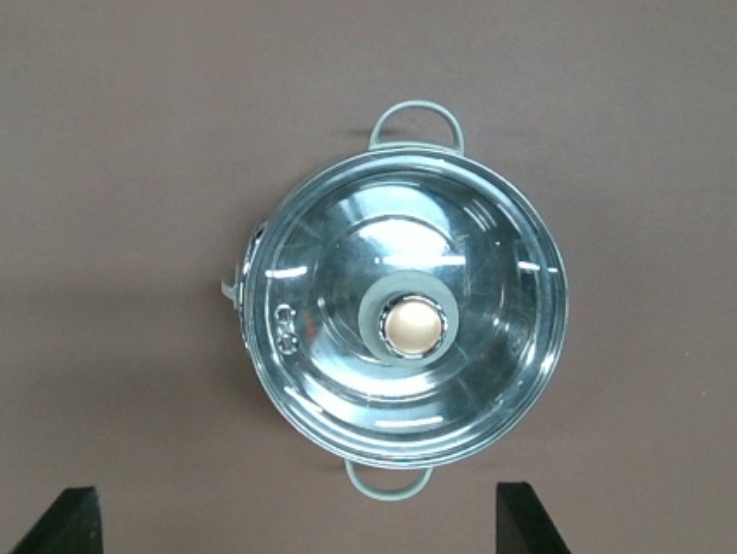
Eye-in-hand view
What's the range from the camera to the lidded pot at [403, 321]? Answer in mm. 444
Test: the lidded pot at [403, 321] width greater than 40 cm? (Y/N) N
